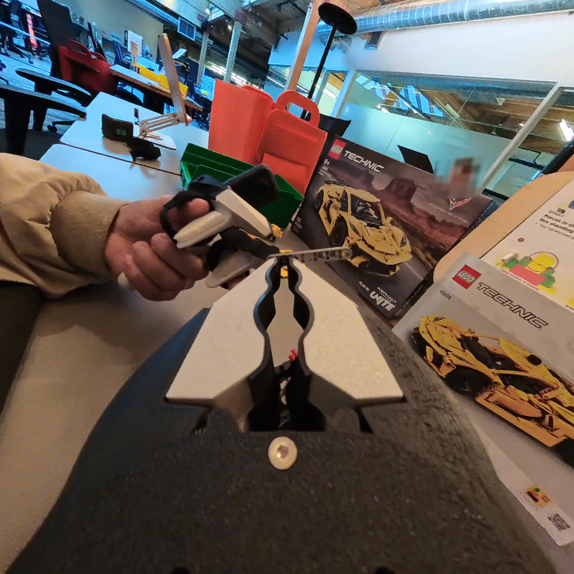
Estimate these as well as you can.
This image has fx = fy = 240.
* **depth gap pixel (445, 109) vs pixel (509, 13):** 1.641 m
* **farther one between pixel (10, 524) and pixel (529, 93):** pixel (529, 93)
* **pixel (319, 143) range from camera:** 0.824 m
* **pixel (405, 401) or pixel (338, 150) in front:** pixel (405, 401)
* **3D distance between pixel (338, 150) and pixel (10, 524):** 0.701 m
